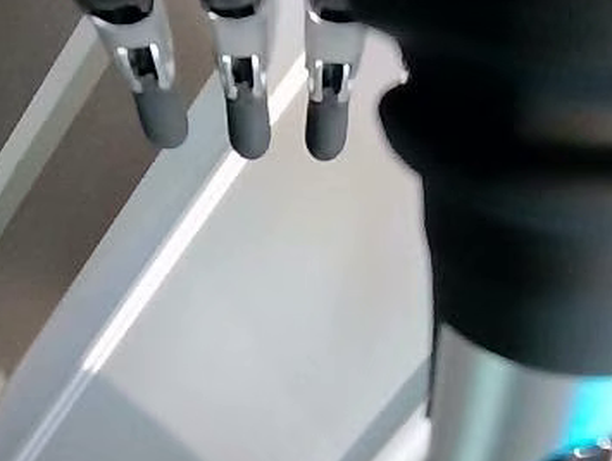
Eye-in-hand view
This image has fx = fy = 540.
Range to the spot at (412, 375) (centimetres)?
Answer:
The spot at (412, 375) sits about 19.0 centimetres away.
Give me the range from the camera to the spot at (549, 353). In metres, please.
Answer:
The camera is 0.060 metres from the spot at (549, 353).
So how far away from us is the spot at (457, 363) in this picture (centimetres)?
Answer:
Looks like 6.8 centimetres.
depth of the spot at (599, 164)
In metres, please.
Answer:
It's 0.053 metres away.
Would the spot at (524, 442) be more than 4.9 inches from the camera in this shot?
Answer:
No
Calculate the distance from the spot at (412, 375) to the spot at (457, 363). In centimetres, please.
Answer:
Just about 12.9 centimetres.
